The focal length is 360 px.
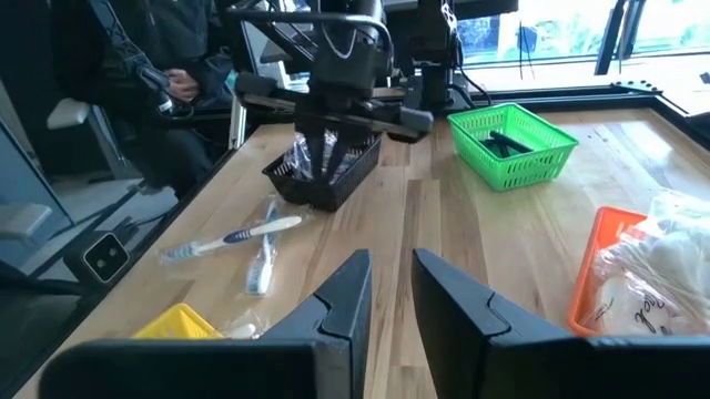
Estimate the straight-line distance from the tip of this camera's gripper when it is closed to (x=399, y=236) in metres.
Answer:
0.306

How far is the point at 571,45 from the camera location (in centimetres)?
296.9

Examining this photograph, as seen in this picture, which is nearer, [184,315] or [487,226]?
[184,315]

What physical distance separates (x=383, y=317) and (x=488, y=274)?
0.114m

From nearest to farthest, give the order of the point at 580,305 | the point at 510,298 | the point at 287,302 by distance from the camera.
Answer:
1. the point at 580,305
2. the point at 510,298
3. the point at 287,302

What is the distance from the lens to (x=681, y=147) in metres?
0.499

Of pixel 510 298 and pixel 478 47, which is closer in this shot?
pixel 510 298

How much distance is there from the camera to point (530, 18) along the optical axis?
2.970 metres

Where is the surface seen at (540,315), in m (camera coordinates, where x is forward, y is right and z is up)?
(0.306, 0.154, -0.101)

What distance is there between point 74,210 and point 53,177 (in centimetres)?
43.1

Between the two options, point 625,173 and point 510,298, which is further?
point 625,173

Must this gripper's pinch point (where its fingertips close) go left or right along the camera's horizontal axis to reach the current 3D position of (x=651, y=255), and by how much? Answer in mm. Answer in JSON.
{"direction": "right", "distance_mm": 201}

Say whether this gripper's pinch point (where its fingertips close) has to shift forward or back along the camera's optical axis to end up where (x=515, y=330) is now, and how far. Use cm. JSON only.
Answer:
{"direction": "back", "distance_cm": 5.0}

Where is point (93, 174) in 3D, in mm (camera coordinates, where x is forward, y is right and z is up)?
(2336, -1770, 159)

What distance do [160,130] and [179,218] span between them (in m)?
0.408

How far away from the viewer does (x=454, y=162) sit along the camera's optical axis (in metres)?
0.533

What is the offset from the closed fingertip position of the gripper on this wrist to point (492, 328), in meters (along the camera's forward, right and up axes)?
(-0.049, 0.011, -0.004)

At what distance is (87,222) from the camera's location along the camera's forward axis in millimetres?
1945

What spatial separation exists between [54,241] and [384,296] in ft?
7.189

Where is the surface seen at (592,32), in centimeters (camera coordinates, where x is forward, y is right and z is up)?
(287.8, 187.4, 134.9)

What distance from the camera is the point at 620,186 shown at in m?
0.442

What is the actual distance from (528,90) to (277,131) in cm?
49.4

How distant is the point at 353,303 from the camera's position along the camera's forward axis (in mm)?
69

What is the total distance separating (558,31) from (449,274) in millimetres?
3579

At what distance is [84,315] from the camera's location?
1.189 ft

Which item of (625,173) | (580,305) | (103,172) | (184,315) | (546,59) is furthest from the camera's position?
(546,59)

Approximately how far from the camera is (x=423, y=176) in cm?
51.1
